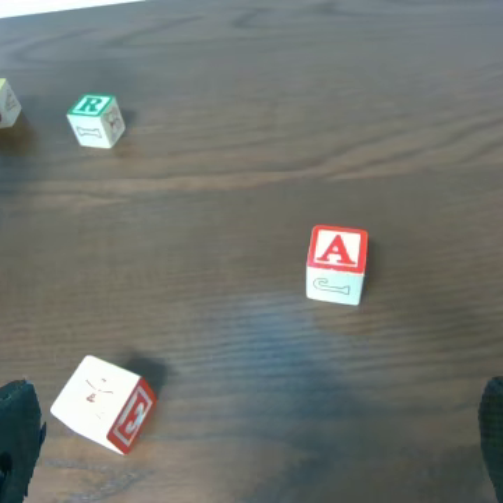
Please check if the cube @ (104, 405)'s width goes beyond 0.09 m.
No.

